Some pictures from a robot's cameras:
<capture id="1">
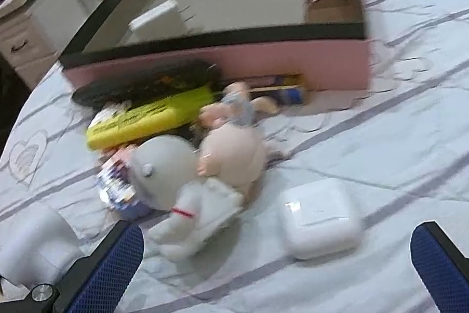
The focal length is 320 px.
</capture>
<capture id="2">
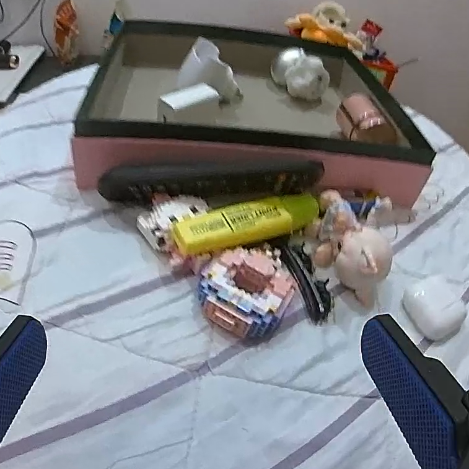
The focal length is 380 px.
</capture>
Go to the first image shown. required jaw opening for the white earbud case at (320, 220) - 41 millimetres
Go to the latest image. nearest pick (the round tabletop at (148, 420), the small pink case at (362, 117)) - the round tabletop
